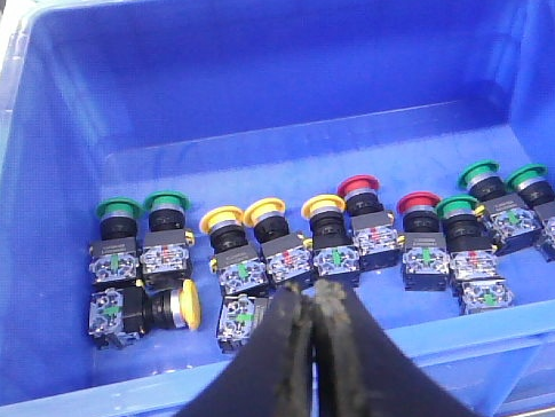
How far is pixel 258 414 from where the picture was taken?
2.70 inches

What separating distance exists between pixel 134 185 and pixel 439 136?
29.7 cm

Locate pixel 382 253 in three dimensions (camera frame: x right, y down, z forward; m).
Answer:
(0.083, 0.036, 0.441)

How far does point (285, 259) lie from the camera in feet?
1.437

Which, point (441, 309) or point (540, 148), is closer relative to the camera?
point (441, 309)

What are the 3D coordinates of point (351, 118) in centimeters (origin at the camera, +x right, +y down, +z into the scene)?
(7.6, -9.2, 56.6)

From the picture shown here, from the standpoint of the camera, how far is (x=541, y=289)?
17.13 inches

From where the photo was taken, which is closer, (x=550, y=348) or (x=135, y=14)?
(x=550, y=348)

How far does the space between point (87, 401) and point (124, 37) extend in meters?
0.305

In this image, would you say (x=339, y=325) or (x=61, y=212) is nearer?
(x=339, y=325)

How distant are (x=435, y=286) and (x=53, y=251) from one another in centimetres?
27.9

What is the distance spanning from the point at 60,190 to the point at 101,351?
0.400 feet

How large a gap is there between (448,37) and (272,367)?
0.485 meters

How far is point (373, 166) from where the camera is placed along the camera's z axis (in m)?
0.527

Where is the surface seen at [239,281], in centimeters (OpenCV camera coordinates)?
(-2.8, 5.5, 42.8)

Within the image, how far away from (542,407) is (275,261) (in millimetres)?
212

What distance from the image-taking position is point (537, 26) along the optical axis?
465 mm

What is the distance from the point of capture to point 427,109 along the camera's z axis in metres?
0.568

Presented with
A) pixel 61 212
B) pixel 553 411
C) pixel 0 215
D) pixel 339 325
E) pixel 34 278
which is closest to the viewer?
pixel 339 325

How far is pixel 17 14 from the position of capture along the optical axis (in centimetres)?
43.5

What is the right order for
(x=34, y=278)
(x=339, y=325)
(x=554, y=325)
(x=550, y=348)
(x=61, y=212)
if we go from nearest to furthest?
(x=339, y=325), (x=554, y=325), (x=550, y=348), (x=34, y=278), (x=61, y=212)

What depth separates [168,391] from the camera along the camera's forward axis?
248mm

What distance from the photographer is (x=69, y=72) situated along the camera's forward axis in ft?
1.537
